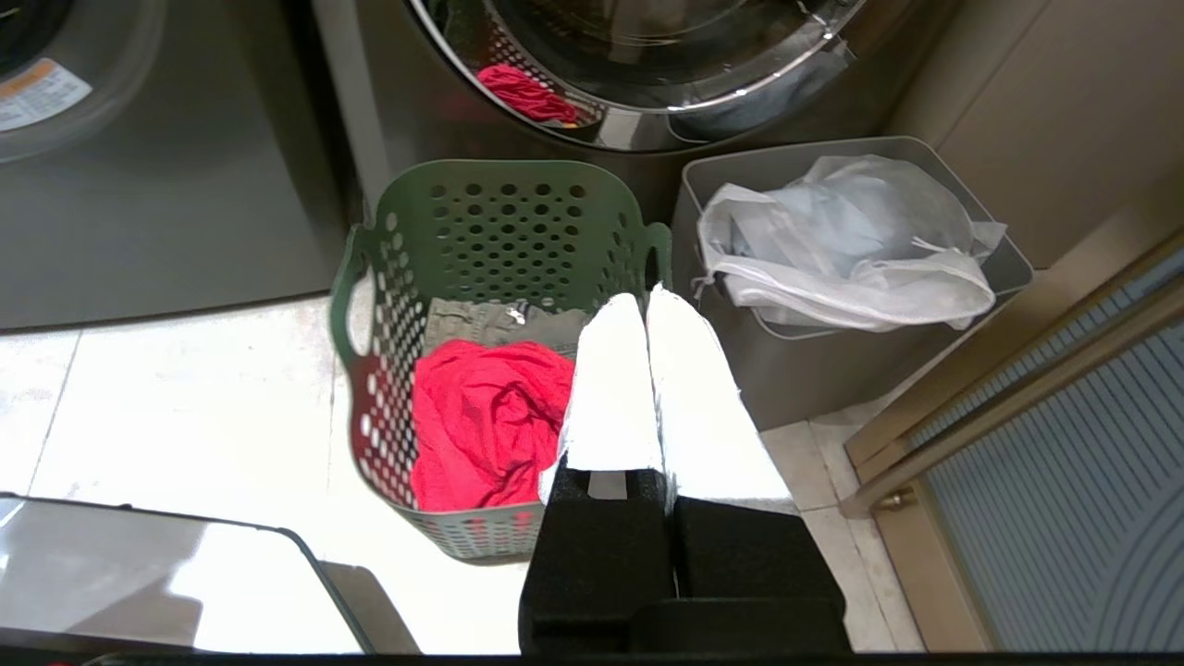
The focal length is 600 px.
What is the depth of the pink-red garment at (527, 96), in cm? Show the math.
True span ≈ 10.4 cm
Edge pixels: (486, 68), (567, 123)
Span in pixels = √((567 − 486)² + (123 − 68)²) = 98 px
Depth = focal length × true span / span in pixels = 600 × 10.4 / 98 = 63.7 cm
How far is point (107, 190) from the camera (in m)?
0.639
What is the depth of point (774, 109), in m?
0.684
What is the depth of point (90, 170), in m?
0.615
